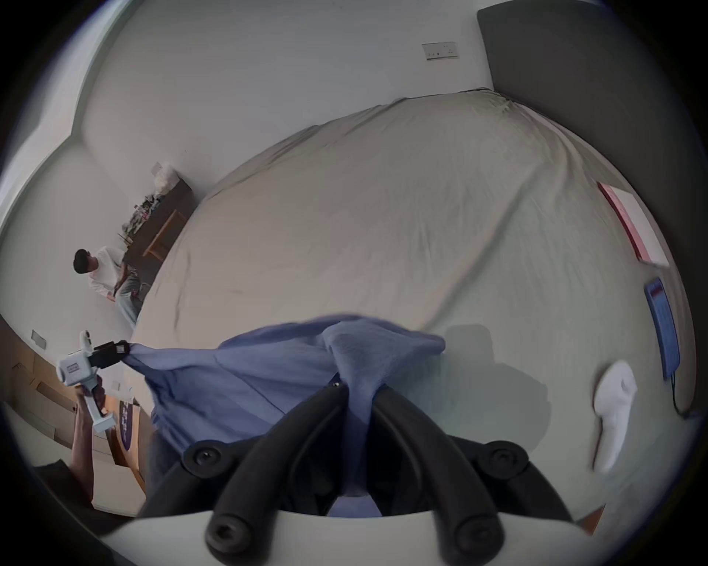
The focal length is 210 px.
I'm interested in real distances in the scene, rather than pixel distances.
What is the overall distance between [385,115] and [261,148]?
2.776 ft

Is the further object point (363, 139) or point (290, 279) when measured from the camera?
point (363, 139)

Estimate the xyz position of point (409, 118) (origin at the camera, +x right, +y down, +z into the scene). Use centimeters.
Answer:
(20.3, -60.4, 59.3)

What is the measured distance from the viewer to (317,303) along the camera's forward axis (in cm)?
30.9

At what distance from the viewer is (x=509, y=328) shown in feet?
0.628

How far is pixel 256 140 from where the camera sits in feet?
3.394

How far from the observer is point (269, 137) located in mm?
1023

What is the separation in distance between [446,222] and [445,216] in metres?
0.013

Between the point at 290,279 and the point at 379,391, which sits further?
the point at 290,279

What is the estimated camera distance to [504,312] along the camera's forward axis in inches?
7.95

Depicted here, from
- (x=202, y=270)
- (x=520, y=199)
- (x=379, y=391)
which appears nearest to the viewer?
(x=379, y=391)

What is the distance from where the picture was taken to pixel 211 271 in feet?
1.684

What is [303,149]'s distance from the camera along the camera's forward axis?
0.767m

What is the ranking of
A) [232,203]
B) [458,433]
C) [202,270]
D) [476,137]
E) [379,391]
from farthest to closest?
[232,203], [202,270], [476,137], [458,433], [379,391]

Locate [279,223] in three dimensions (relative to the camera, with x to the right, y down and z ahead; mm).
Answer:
(-182, -149, 479)

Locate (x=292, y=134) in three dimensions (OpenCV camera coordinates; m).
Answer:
(-0.369, -0.895, 1.017)

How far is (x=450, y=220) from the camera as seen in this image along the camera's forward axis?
29.5 cm

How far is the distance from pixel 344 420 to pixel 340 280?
9.54 inches

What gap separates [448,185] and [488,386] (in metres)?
0.335

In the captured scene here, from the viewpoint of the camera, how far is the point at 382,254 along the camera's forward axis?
31.0 cm

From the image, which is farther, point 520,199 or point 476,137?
point 476,137

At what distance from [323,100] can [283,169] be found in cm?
56.6

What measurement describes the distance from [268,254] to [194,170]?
60.41 inches
